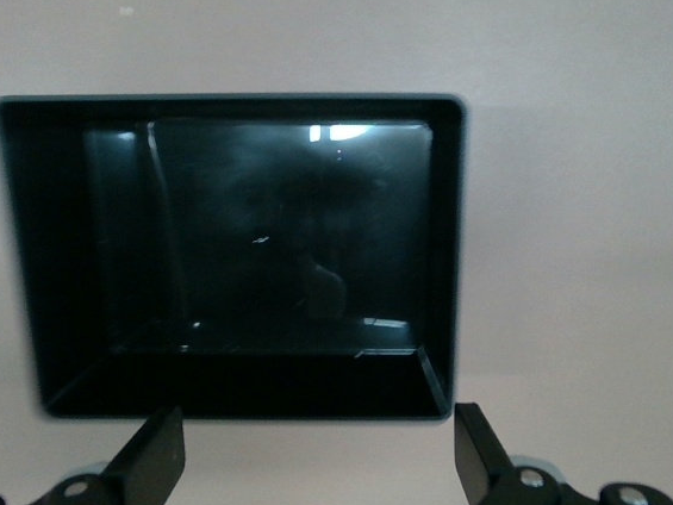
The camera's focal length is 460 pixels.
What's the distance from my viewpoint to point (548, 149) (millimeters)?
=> About 404 mm
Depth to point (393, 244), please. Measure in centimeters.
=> About 42.8 cm
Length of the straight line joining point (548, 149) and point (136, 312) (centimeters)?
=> About 41.5 cm
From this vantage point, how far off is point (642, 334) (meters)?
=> About 0.437 m
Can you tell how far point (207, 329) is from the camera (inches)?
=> About 17.8 in
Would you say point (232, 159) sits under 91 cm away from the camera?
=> Yes
